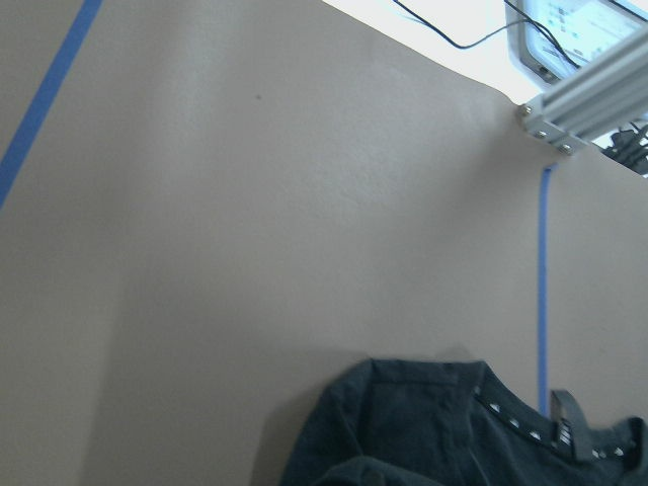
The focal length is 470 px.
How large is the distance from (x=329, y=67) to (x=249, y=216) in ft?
0.48

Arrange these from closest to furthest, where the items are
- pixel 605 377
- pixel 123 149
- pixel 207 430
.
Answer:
pixel 207 430 → pixel 123 149 → pixel 605 377

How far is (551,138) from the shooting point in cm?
44.6

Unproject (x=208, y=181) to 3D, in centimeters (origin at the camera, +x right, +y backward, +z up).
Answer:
(-7.5, -30.4, 4.1)

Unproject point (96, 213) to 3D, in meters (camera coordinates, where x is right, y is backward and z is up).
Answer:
(-0.131, -0.271, 0.019)

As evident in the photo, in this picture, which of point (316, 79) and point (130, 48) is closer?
point (130, 48)

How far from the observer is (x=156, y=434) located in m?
0.25

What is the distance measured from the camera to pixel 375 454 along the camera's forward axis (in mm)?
299

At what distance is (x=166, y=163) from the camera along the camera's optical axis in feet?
0.97

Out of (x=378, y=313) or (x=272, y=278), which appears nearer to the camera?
(x=272, y=278)

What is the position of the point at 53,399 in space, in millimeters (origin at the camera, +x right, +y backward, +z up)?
(-137, -237, -78)

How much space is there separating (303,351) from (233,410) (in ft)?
0.18

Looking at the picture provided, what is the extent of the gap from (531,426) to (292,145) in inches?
10.90

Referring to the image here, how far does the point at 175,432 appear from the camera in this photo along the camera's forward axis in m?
0.26

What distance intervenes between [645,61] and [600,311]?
21.2 cm

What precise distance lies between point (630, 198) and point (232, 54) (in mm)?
426

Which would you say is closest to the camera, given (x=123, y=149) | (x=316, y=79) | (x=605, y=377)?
(x=123, y=149)

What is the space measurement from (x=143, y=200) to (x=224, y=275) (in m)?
0.07

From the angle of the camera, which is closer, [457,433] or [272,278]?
[272,278]

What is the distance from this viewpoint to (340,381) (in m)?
0.30

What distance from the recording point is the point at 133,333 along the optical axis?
0.857 feet

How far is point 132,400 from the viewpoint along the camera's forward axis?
0.25 meters

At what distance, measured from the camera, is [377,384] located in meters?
0.31
